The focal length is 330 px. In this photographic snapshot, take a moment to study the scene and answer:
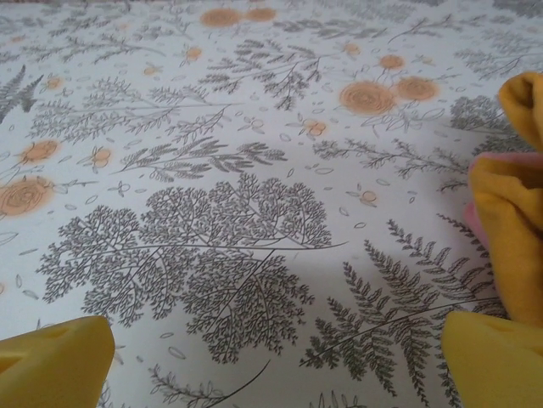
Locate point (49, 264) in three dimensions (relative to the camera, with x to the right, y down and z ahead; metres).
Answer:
(-0.119, 0.032, 0.174)

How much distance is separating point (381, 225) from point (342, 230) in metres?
0.02

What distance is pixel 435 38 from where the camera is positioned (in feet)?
0.97

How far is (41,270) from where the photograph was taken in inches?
6.77

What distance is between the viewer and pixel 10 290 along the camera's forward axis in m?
0.17

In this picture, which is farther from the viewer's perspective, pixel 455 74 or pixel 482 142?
pixel 455 74

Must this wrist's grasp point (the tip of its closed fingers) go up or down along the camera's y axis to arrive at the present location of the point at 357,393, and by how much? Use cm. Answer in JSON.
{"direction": "down", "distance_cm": 4.3}

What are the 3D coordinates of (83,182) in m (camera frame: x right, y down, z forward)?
(-0.120, -0.013, 0.207)

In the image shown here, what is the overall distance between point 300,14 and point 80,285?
30.8 centimetres

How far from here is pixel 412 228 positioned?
182 millimetres

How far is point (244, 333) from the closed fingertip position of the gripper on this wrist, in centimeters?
6.5

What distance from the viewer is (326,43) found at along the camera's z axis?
0.29 meters

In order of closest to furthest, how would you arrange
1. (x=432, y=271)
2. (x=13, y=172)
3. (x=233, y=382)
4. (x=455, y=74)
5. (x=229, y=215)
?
1. (x=233, y=382)
2. (x=432, y=271)
3. (x=229, y=215)
4. (x=13, y=172)
5. (x=455, y=74)

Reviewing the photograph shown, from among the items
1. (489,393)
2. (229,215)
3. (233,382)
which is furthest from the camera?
(229,215)

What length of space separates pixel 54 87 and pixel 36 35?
9.8 cm

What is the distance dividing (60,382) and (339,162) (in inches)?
7.00

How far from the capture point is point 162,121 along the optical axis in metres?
0.24

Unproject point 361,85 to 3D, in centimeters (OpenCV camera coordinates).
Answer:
(6.9, -9.2, 25.8)

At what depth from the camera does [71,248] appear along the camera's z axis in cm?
18.0

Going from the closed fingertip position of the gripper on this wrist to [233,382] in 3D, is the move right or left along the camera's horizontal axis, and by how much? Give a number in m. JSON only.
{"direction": "left", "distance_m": 0.018}

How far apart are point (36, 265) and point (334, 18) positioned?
0.32 m

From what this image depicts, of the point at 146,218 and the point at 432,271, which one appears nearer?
the point at 432,271

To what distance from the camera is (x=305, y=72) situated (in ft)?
0.89

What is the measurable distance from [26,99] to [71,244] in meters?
0.15

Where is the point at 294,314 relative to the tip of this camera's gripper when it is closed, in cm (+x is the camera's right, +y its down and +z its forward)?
(0.9, 1.6, 6.3)

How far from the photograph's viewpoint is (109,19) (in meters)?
0.33

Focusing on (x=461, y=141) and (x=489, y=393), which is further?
(x=461, y=141)
